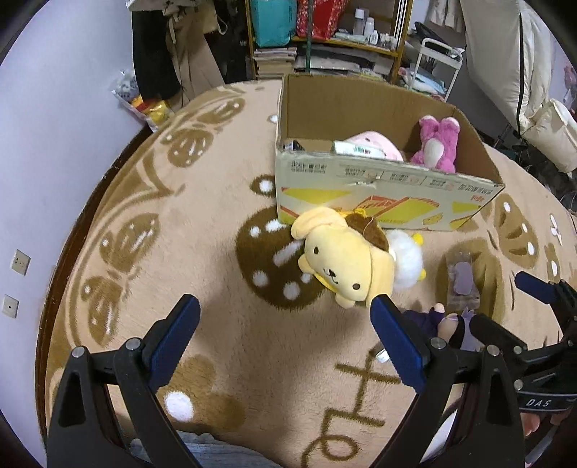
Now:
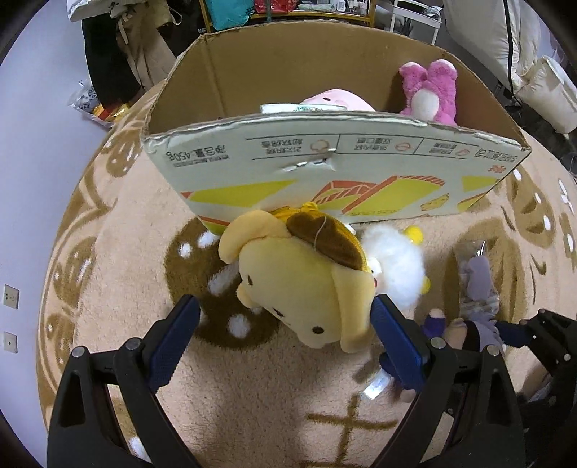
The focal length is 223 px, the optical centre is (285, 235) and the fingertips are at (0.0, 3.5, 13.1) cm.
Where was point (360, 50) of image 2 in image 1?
[393, 104]
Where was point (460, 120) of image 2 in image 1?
[457, 163]
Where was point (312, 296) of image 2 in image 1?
[356, 261]
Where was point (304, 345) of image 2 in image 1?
[339, 306]
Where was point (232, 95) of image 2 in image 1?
[296, 122]
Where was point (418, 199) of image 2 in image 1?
[421, 215]
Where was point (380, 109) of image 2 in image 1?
[402, 150]
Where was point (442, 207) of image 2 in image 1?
[438, 223]
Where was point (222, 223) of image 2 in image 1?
[292, 213]
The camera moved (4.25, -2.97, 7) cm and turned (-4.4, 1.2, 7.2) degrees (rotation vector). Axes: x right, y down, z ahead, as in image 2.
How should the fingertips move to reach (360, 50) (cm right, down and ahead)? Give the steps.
Same point in image 1: (393, 104)
Lens distortion: too large to triangulate
Depth by eye ≈ 14.4 cm
Right of the camera ≈ 6.9 cm
Down from the camera ≈ -17.1 cm
From the fingertips = (right, down, depth) - fingertips = (6.9, -17.1, 14.4) - (0.0, 3.5, 13.1) = (6.9, -20.6, 1.3) cm
Between the fingers? no
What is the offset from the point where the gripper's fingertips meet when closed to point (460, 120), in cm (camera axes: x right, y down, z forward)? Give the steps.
Same point in image 1: (457, 163)
Lens distortion: too large to triangulate
Depth by eye ≈ 14.5 cm
Right of the camera ≈ 17.3 cm
Down from the camera ≈ -11.3 cm
From the fingertips = (right, down, depth) - fingertips = (17.3, -11.3, 14.5) - (0.0, 3.5, 13.1) = (17.3, -14.8, 1.4) cm
Between the fingers? no
